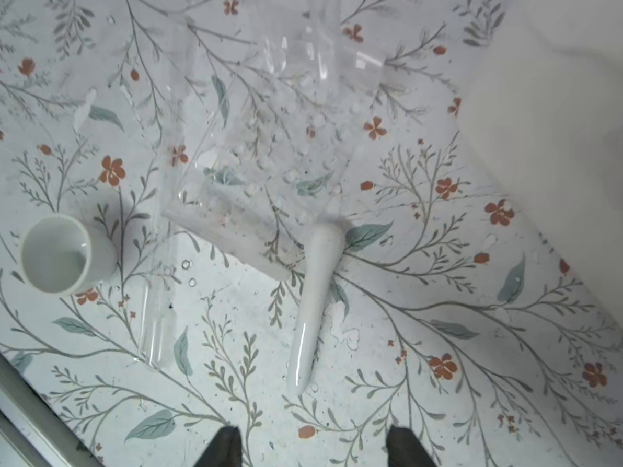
Query: which of the spot at pixel [597, 61] and the spot at pixel [265, 0] does the camera see from farther away
Result: The spot at pixel [265, 0].
Query: How far from the camera would you say the spot at pixel [460, 178] is?
Result: 8.8 inches.
Query: Measure how far the spot at pixel [460, 178] and the spot at pixel [597, 61] are from each other.
Result: 4.6 inches.
